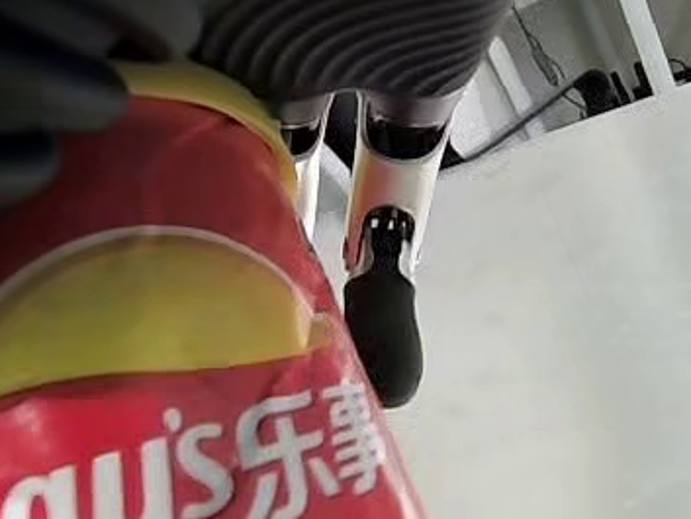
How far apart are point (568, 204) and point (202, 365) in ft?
1.307

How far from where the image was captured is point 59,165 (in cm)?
6.0

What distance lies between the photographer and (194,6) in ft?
0.211

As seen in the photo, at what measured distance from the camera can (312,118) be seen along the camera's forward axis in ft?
0.308

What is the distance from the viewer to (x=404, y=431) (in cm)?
32.8

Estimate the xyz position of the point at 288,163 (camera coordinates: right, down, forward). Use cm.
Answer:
(-0.8, -1.3, 8.5)

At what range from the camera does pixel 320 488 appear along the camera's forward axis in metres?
0.061

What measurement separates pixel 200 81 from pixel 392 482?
0.172 ft

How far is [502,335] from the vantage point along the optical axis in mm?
352

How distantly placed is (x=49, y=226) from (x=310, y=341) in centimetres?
3.0

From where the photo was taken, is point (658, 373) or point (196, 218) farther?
point (658, 373)

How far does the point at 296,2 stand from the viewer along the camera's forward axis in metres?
0.073

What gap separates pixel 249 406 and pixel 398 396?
0.167ft

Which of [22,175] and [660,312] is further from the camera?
[660,312]

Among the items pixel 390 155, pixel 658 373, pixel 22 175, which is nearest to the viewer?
pixel 22 175

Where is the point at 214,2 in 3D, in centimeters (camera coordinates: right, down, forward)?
(-1.5, -2.8, 6.9)

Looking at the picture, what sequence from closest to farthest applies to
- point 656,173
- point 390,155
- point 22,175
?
1. point 22,175
2. point 390,155
3. point 656,173

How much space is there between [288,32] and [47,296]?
0.139ft

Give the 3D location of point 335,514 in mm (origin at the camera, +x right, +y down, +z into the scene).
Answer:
(-1, 26, 61)

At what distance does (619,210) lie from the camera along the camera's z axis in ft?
1.295

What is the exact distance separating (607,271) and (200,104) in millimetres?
321

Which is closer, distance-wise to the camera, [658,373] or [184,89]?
[184,89]

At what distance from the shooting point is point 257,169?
7.6cm
